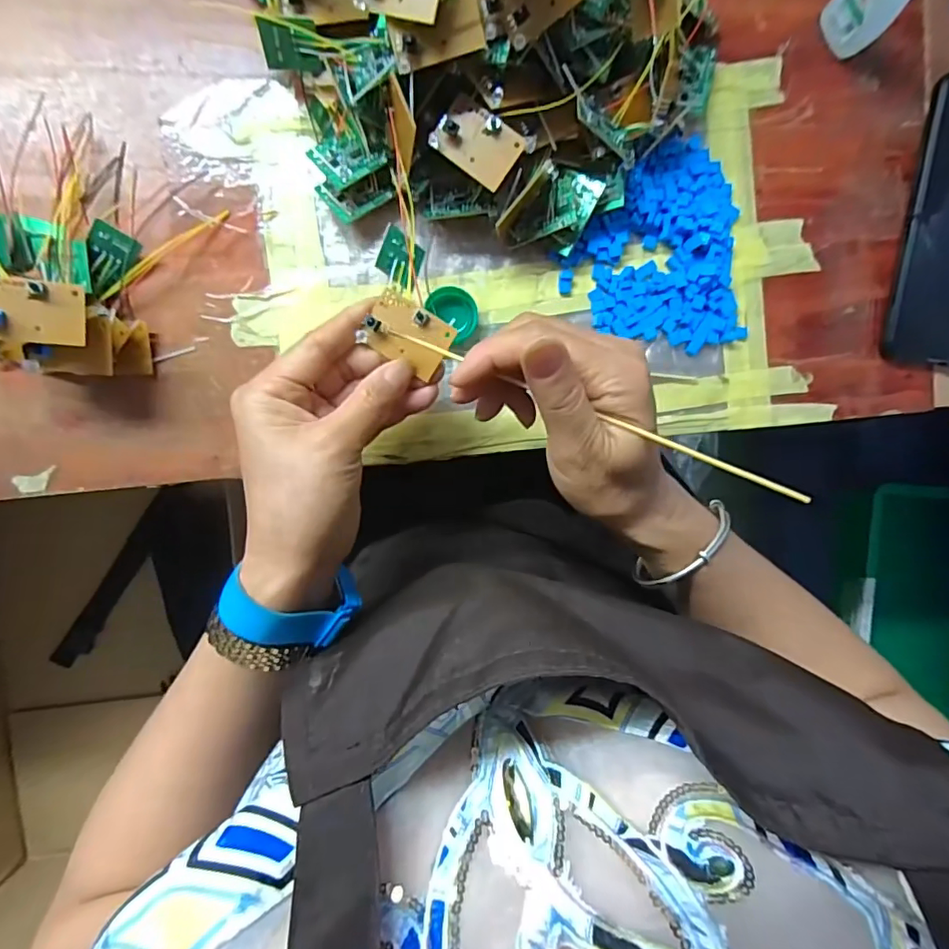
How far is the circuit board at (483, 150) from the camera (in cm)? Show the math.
Opposite edges: (441, 118), (510, 170)
Physical span: about 4.6 cm
Apparent span = sqrt((510 - 441)^2 + (170 - 118)^2) = 86 px
Focal length: about 530 px
Distance from the camera = focal length * physical span / apparent span = 530 * 4.6 / 86 = 28.3 cm
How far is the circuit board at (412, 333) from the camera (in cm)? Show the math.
Opposite edges: (371, 307), (450, 357)
Physical span: about 4.7 cm
Apparent span = sqrt((450 - 371)^2 + (357 - 307)^2) = 93 px
Distance from the camera = focal length * physical span / apparent span = 530 * 4.7 / 93 = 26.8 cm
